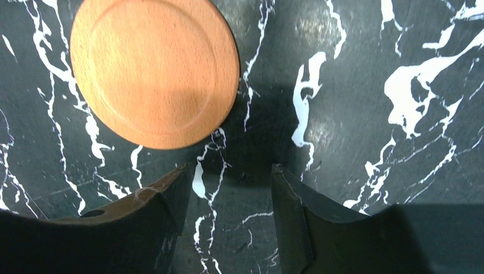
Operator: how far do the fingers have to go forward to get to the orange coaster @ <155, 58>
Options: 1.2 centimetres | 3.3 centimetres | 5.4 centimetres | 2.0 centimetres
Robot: 3.3 centimetres
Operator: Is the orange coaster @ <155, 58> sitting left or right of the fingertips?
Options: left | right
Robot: left
